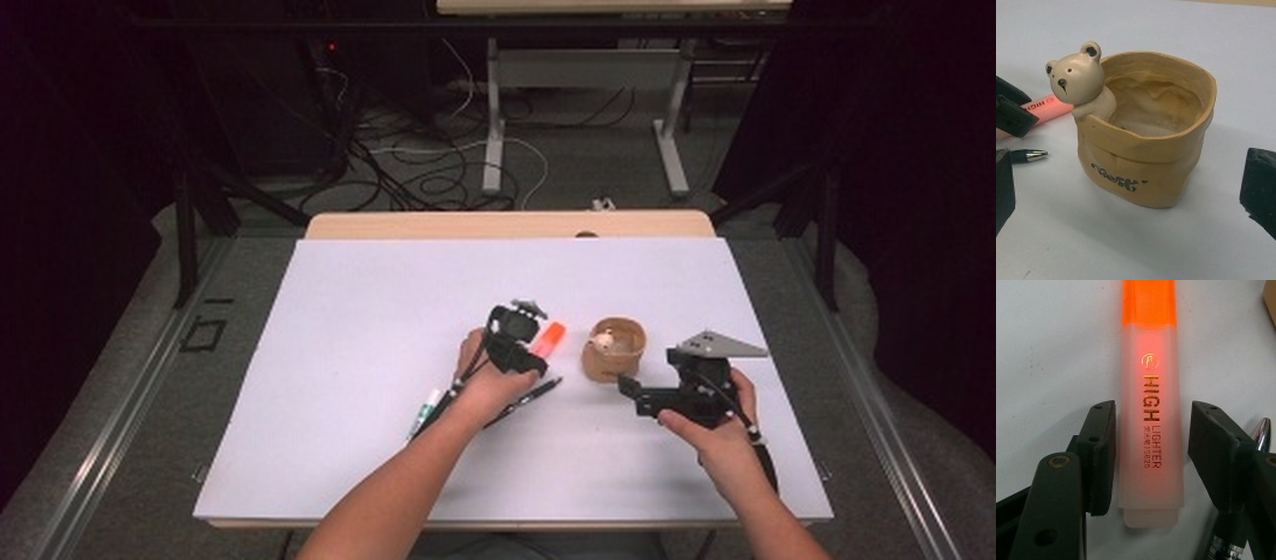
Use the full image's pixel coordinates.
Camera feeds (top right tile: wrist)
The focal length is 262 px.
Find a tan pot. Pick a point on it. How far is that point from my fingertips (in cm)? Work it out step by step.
Where the fingertips would meet: at (1123, 163), depth ≈ 11.2 cm
Tan pot: at (1149, 149), depth ≈ 12.5 cm
Ahead = object depth - fingertip depth = 12.5 - 11.2 = 1.3 cm
Right of the fingertips ≈ 1.4 cm
Down from the fingertips ≈ -0.6 cm
Straight-line distance = sqrt(ahead^2 + right^2 + down^2) = sqrt(1.3^2 + 1.4^2 + (-0.6)^2) = 2.0 cm
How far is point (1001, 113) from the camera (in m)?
0.203
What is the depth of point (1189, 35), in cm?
30.0
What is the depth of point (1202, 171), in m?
0.188
